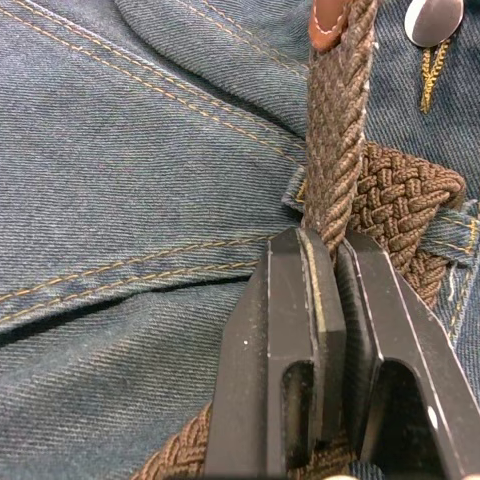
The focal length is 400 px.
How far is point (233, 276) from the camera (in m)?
0.099
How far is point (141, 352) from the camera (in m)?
0.086
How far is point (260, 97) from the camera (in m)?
0.114
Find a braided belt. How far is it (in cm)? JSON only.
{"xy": [338, 130], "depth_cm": 7.8}
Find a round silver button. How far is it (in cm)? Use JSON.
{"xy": [435, 17], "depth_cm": 10.8}
